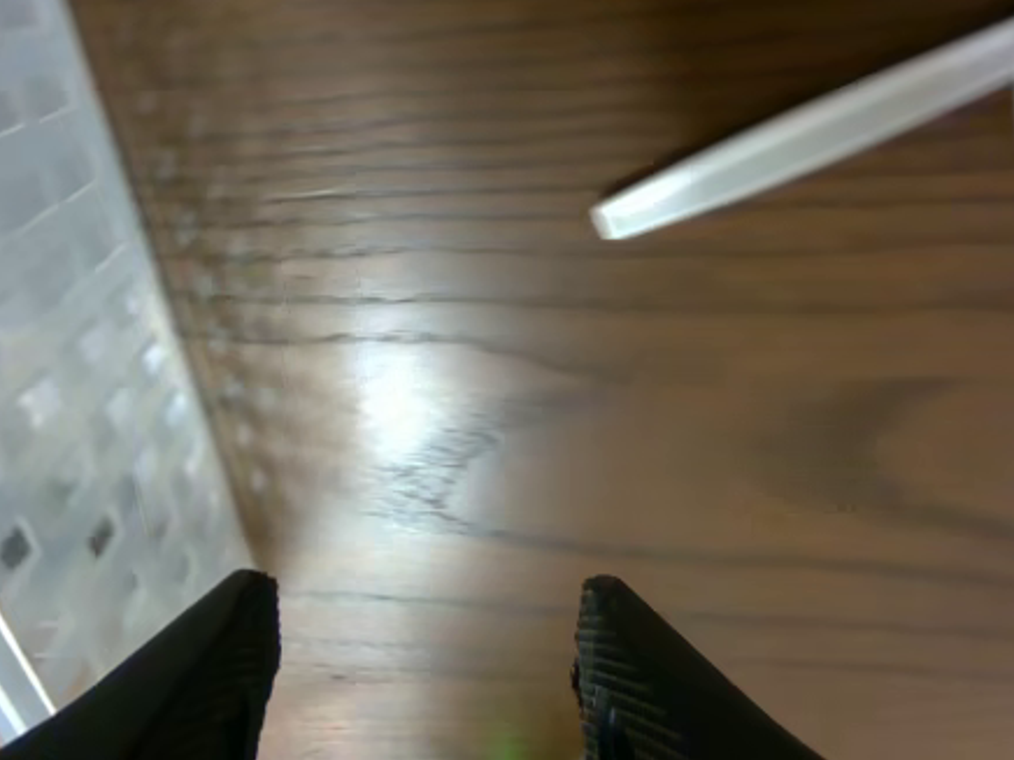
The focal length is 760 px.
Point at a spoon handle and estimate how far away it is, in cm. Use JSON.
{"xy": [929, 84], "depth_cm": 13.7}
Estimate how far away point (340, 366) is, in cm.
17.4
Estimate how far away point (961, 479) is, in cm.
17.7
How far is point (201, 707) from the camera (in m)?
0.07
